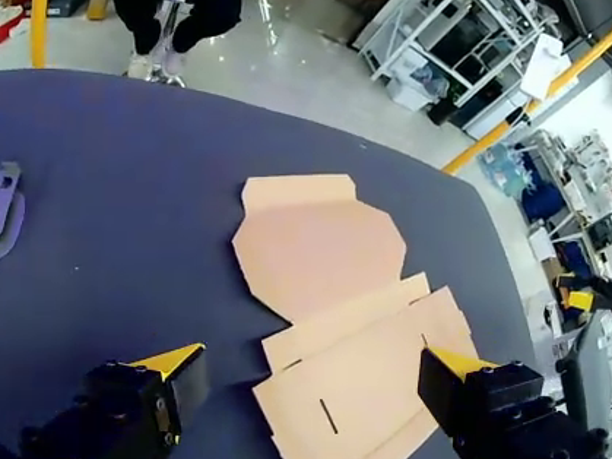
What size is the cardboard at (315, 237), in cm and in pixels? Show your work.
True size: about 17.5 cm
Endpoints: (291, 177), (341, 302)
Apparent size = sqrt((341 - 291)^2 + (302 - 177)^2) = 135 px
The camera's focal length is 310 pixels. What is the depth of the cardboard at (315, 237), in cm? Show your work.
Depth = focal length * true size / apparent size = 310 * 17.5 / 135 = 40.2 cm
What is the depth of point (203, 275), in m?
0.289
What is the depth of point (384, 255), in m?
0.437
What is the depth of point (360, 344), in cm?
34.6
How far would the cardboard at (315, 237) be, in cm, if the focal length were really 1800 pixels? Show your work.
Depth = focal length * true size / apparent size = 1800 * 17.5 / 135 = 233.3 cm
